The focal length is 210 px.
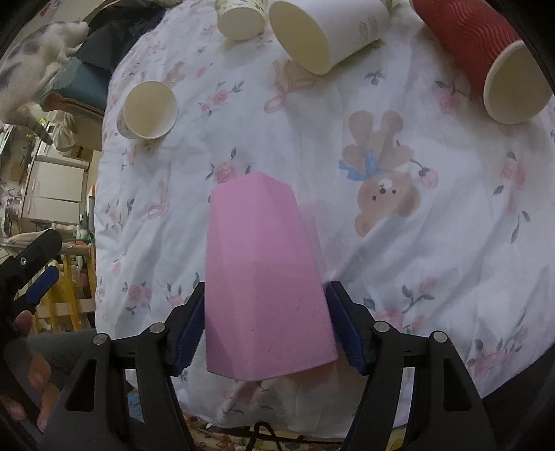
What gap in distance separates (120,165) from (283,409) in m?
0.36

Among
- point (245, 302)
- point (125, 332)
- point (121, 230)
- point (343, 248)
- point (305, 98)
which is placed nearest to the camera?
point (245, 302)

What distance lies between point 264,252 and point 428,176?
0.10 m

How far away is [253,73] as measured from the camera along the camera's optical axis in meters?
0.17

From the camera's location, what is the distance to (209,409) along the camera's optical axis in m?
0.13

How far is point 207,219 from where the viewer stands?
0.555 feet

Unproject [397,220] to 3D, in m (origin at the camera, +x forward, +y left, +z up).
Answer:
(0.101, -0.070, 0.006)

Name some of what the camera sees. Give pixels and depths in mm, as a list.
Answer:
- pink cup (263, 277): 87 mm

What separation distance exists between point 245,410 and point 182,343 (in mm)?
111

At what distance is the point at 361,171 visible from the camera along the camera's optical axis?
115mm

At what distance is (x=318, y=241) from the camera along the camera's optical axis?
4.94 inches

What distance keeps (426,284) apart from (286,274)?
0.251 ft

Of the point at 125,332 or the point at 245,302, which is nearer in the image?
the point at 245,302

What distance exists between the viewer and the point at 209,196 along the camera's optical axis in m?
0.17

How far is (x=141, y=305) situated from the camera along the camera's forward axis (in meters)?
0.19

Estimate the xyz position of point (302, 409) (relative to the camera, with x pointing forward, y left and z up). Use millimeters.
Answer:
(106, -23, -122)

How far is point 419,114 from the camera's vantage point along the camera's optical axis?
3.97 inches

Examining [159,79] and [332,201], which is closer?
[332,201]
